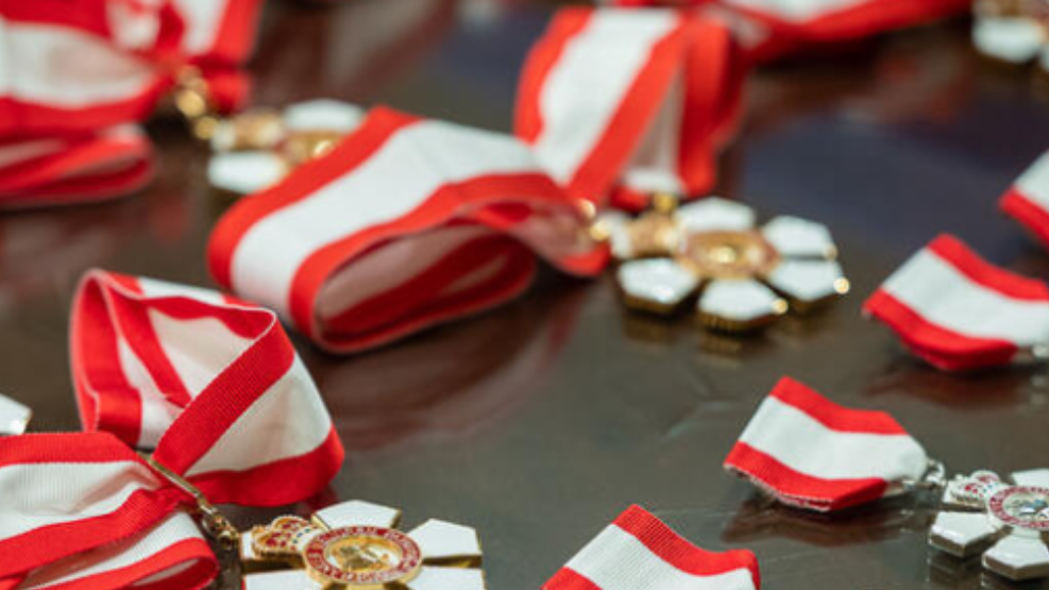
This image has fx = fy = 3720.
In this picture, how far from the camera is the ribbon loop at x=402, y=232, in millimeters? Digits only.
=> 832
